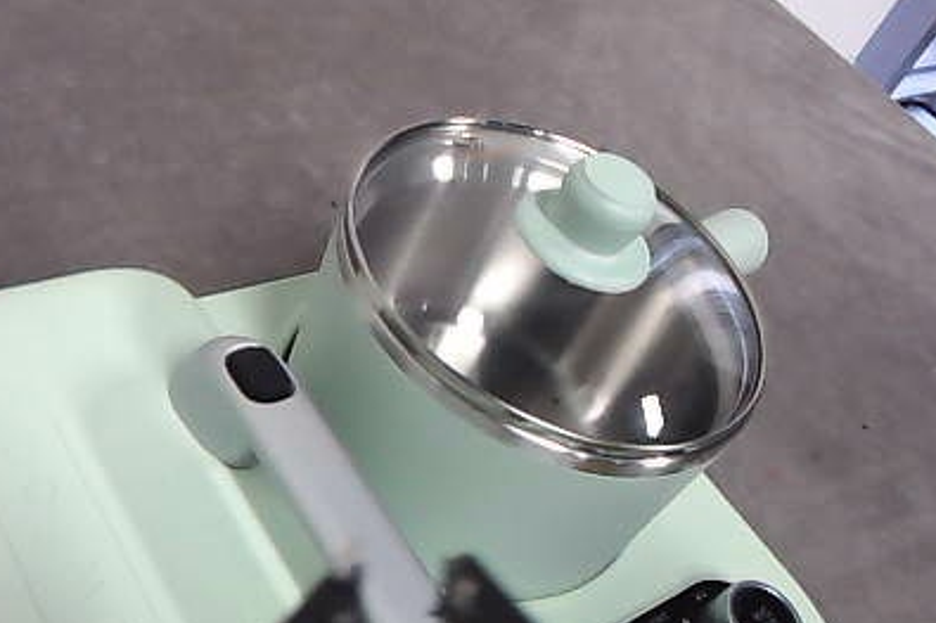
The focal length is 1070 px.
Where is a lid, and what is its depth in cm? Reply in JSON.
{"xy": [534, 280], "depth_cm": 35.4}
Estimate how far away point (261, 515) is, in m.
0.324
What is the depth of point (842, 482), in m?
0.576
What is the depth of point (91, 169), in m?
0.539
